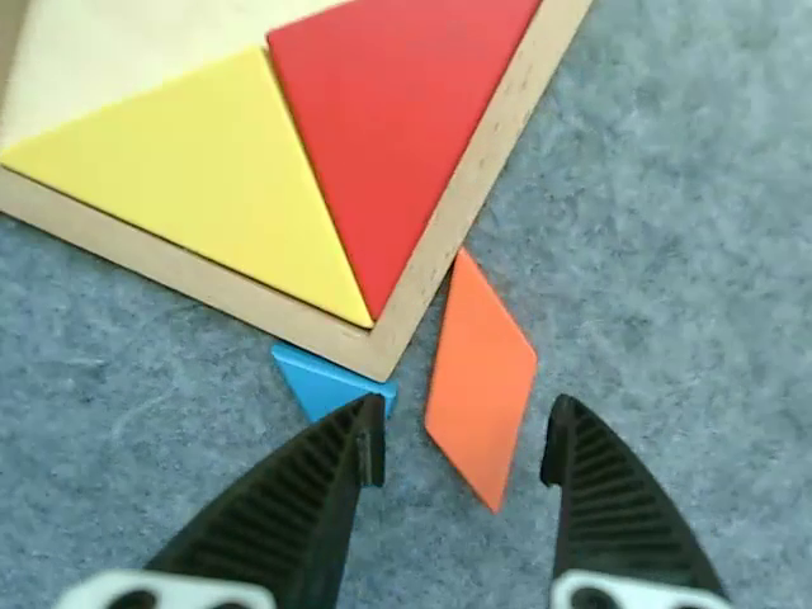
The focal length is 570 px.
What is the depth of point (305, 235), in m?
0.13
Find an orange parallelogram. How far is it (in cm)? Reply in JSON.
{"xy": [480, 379], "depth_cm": 14.5}
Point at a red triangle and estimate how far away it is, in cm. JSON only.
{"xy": [392, 114], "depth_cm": 12.6}
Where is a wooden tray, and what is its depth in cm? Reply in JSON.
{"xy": [480, 164], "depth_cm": 12.9}
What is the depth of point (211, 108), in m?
0.13
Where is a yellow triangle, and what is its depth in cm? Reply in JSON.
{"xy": [202, 165], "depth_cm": 13.0}
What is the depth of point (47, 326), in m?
0.15
